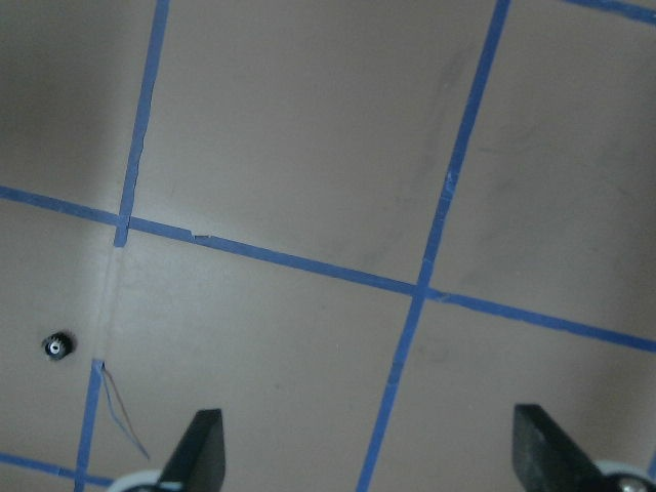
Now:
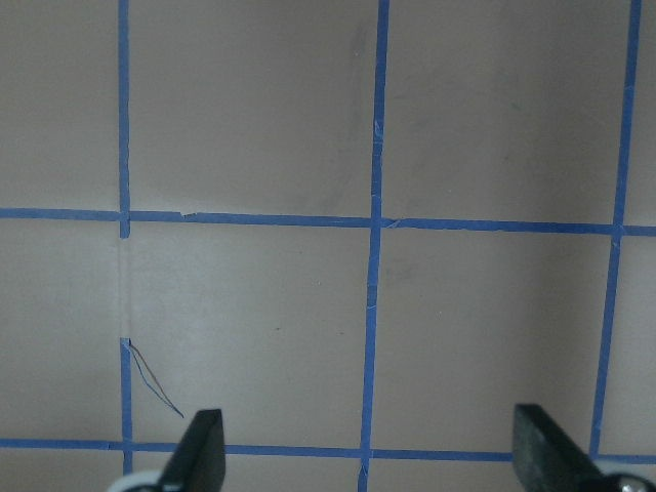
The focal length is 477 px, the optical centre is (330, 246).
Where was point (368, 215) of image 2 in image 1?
[413, 281]
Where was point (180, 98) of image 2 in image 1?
[217, 95]
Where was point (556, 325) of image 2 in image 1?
[599, 449]
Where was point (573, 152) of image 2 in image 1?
out of view
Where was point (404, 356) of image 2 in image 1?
[417, 447]
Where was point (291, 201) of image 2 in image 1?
[326, 245]
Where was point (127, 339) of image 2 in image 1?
[101, 362]
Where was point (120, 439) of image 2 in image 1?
[73, 467]
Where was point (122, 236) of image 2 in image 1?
[116, 244]
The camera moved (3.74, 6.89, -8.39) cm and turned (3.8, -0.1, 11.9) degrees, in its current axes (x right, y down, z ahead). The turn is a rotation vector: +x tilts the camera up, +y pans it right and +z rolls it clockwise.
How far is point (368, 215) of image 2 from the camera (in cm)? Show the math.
Same point in image 1: (413, 281)
Lens distortion: small
With the camera's turn undone = (413, 281) rotated by (-3.8, 0.1, -11.9) degrees = (423, 295)
Parallax in y = 295 - 215 = 80 px
Pixels from centre = 295 - 246 = 49 px
Depth = (focal length * move down - pixels from centre * move ahead) / parallax = (477 * 6.89 - 49 * (-8.39)) / 80 = (3286.53 - (-411.11)) / 80 = 3697.64 / 80 = 46.2 cm
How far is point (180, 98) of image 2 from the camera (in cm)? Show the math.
Same point in image 1: (217, 95)
Lens distortion: small
With the camera's turn undone = (217, 95) rotated by (-3.8, 0.1, -11.9) degrees = (195, 155)
Parallax in y = 155 - 98 = 57 px
Pixels from centre = 155 - 246 = -91 px
Depth = (focal length * move down - pixels from centre * move ahead) / parallax = (477 * 6.89 - (-91) * (-8.39)) / 57 = (3286.53 - 763.49) / 57 = 2523.04 / 57 = 44.3 cm
